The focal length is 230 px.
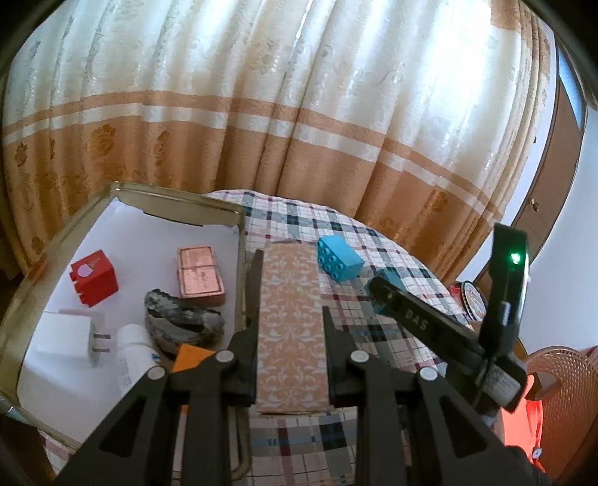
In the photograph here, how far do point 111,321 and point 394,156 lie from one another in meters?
0.578

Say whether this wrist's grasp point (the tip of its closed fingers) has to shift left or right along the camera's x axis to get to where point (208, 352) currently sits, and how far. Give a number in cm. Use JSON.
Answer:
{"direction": "left", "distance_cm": 5.4}

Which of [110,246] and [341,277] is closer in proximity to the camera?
[110,246]

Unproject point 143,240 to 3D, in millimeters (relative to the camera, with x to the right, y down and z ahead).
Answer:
(-178, -18, 232)

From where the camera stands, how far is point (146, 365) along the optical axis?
111 millimetres

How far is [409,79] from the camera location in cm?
35.7

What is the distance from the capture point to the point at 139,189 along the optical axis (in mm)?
247

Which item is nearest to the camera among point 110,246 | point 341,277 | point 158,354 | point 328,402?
point 328,402

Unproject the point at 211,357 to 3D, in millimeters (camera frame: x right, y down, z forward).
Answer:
(-30, 38, 75)

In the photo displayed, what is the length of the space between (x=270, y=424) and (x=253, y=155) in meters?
0.451

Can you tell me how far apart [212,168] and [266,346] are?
44.1 cm

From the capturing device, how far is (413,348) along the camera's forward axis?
0.238 metres

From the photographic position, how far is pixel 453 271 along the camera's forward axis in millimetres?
709

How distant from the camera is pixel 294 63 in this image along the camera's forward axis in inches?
12.51

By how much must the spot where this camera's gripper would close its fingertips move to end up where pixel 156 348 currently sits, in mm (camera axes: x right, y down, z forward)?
(-101, 34, 7)

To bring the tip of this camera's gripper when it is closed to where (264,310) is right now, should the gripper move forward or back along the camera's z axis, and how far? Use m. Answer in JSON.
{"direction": "back", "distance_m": 0.043}

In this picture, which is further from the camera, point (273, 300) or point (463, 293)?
point (463, 293)

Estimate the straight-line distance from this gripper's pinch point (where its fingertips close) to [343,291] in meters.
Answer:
0.175

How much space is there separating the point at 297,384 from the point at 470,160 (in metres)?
0.781

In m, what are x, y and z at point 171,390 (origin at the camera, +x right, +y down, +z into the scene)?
(-0.042, 0.048, 0.062)

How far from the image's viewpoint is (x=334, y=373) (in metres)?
0.074

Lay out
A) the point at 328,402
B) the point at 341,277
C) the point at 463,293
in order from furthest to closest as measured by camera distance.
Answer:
the point at 463,293
the point at 341,277
the point at 328,402

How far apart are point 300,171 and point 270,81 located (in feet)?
0.659

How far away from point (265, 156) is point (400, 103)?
340 mm

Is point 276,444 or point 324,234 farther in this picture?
point 324,234

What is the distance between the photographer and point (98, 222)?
0.208 meters

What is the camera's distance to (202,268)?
0.714 ft
